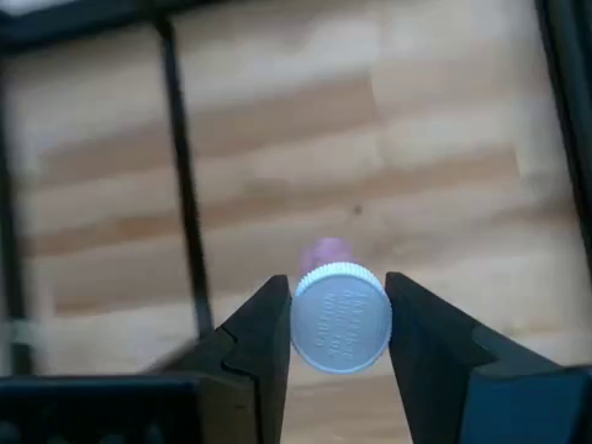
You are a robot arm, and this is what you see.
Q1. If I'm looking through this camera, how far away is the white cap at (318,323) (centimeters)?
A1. ~9.6 centimeters

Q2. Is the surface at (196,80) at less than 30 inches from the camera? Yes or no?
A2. Yes

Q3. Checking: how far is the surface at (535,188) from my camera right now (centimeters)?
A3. ~23.3 centimeters

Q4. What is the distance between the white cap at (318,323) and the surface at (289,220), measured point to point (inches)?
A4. ~6.3 inches

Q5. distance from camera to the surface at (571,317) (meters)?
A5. ~0.226 meters

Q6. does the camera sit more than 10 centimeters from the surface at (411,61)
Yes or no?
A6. Yes

